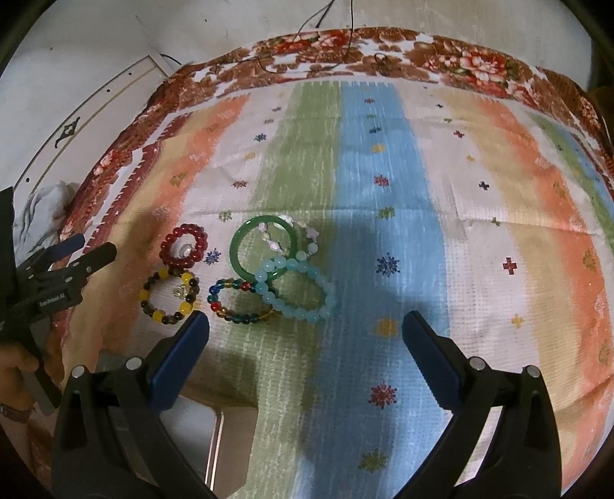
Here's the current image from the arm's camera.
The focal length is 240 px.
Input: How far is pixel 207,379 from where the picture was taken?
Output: 18.7 centimetres
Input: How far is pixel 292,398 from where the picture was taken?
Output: 16.9 centimetres
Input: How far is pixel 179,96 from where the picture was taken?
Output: 61.9 centimetres
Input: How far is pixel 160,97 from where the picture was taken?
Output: 67.1 centimetres
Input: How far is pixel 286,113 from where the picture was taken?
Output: 40.3 centimetres
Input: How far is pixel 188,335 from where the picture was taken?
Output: 8.6 centimetres
